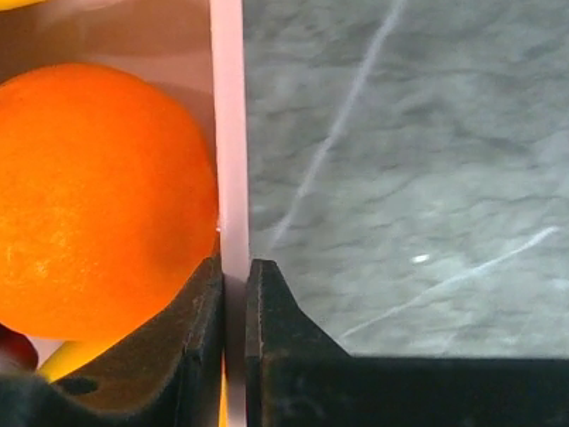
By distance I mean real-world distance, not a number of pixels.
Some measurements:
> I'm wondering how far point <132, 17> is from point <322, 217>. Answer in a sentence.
From point <322, 217> to point <132, 17> it is 9.0 centimeters.
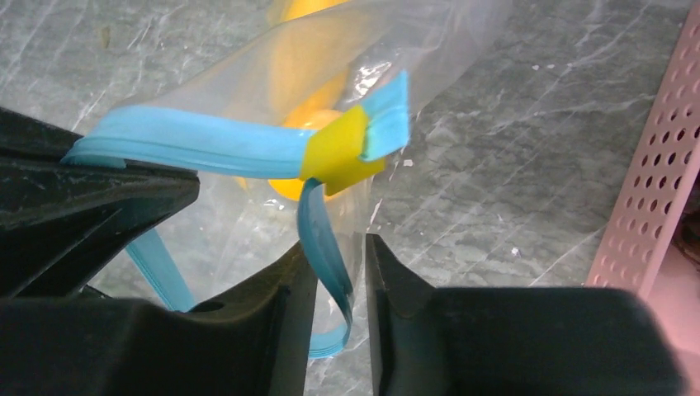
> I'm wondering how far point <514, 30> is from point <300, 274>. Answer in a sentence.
From point <300, 274> to point <514, 30> it is 26.9 centimeters.
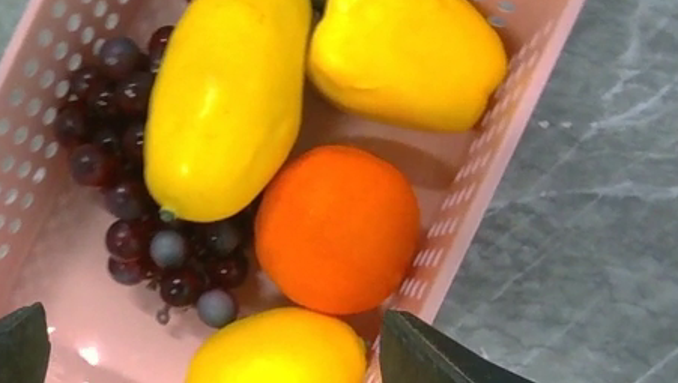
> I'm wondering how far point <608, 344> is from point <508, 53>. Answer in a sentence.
From point <508, 53> to point <608, 344> it is 15.0 centimeters.
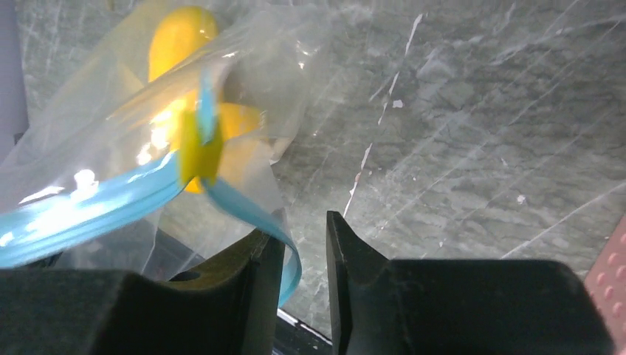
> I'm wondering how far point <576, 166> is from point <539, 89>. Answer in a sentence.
From point <539, 89> to point <576, 166> it is 5.7 centimeters.
